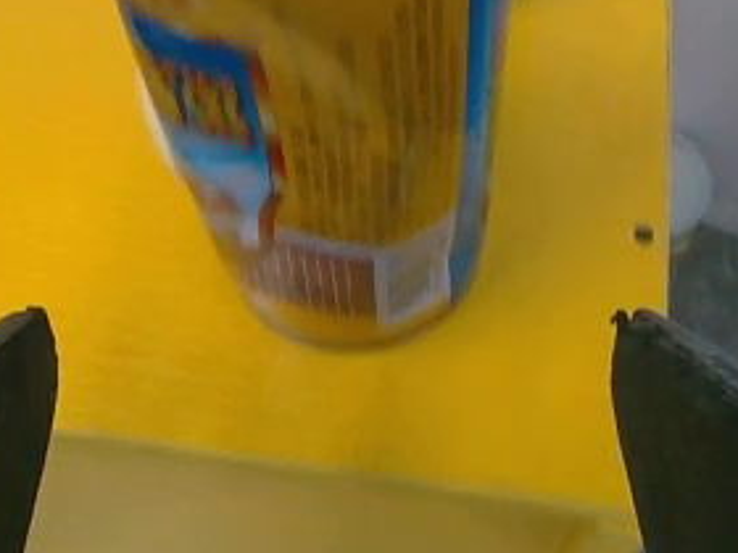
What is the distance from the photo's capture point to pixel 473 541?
0.992 feet

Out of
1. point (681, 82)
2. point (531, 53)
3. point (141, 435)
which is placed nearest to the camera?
point (141, 435)

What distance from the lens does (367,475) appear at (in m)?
0.230

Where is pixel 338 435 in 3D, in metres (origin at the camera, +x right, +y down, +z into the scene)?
(-0.007, 0.036, 0.234)

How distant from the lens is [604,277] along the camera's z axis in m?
0.248

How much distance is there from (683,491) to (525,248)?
0.135 m

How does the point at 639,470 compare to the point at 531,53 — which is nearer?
the point at 639,470

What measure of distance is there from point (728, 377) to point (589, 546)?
0.151 meters

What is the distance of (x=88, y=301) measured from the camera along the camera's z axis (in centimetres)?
25.1

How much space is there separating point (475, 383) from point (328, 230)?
0.065 metres

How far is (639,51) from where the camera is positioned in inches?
10.89

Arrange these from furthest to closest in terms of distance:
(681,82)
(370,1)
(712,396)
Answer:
(681,82)
(370,1)
(712,396)

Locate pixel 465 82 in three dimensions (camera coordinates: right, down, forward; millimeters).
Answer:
(15, -31, 164)

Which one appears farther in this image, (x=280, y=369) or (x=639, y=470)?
(x=280, y=369)

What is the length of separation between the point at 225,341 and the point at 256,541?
138 mm

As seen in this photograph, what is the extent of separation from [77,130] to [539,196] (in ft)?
0.405

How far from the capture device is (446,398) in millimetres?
236

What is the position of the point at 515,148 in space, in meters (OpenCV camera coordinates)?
(0.038, -0.033, 0.265)

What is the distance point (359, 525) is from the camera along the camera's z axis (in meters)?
0.306

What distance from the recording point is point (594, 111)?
26.9 cm

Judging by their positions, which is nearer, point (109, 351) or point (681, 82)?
point (109, 351)

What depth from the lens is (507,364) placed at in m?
0.240

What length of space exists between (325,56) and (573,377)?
0.392ft
